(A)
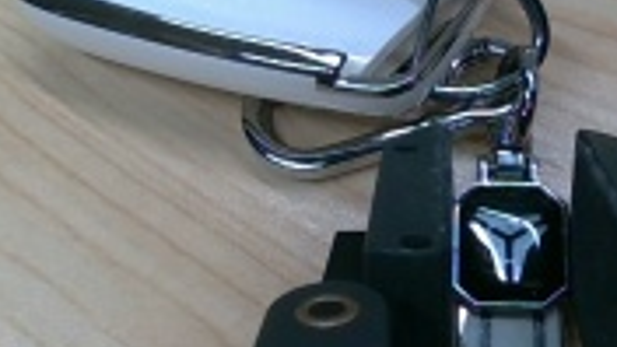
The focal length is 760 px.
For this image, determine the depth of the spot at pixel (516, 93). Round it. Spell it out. Ten centimetres.
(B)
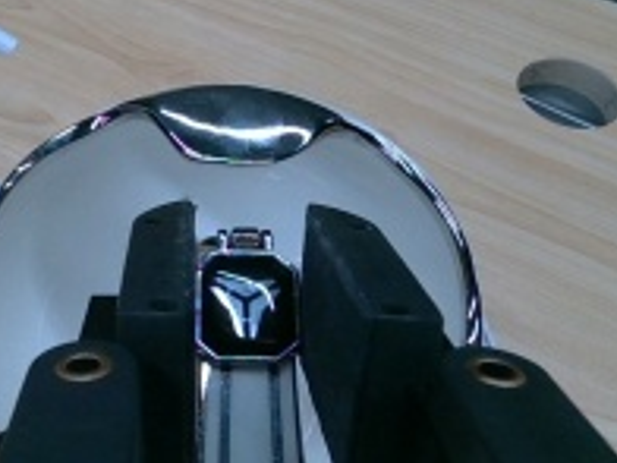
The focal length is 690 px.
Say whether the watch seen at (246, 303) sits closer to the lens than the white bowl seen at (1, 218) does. Yes.
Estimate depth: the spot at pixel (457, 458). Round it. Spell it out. Seven centimetres.
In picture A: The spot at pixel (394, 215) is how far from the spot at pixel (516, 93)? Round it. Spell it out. Three centimetres.
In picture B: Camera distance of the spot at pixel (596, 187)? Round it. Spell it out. Thirty-three centimetres.
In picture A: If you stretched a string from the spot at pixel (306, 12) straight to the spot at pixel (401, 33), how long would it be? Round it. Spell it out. Three centimetres.
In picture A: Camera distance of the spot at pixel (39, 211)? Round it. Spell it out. Twelve centimetres.
